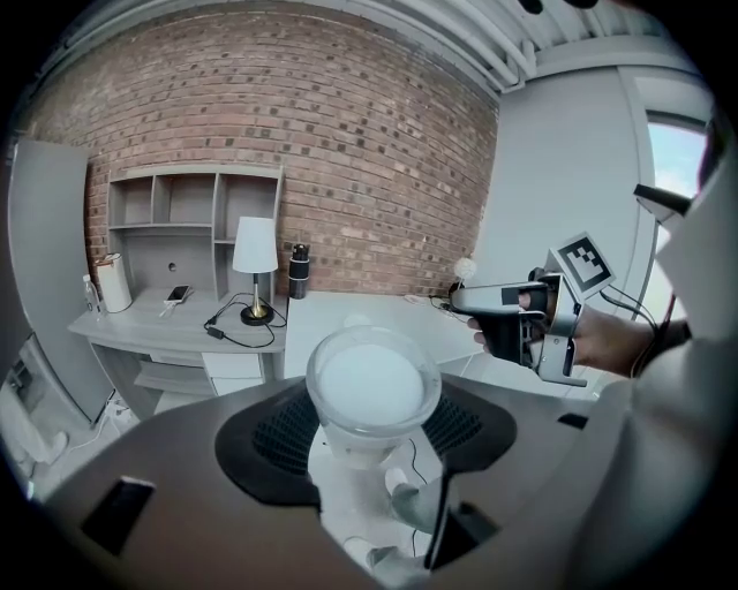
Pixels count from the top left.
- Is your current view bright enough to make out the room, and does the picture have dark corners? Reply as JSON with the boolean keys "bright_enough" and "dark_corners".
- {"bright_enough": true, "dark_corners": true}
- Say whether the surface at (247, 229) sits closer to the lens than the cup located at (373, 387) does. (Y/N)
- N
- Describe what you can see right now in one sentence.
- A clear cup with something white in it is held between black gripper fingers, in a room with a brick wall, a grey desk with shelves and a lamp, and a person's hand holding another gripper device on the right.
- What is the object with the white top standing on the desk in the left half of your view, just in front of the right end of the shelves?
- It is a table lamp with a white shade.
